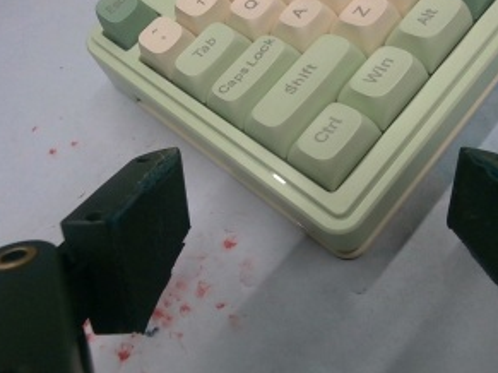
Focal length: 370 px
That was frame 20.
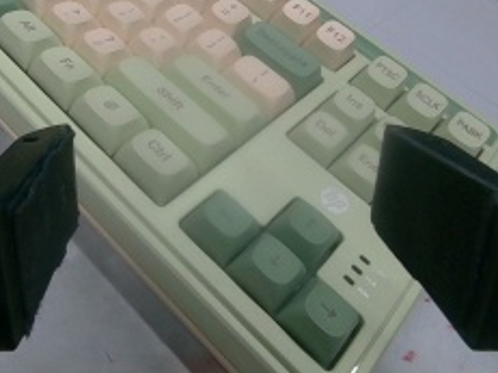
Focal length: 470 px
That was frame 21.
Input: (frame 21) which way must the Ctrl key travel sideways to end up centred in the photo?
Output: Right.
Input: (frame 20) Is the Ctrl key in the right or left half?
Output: Right.
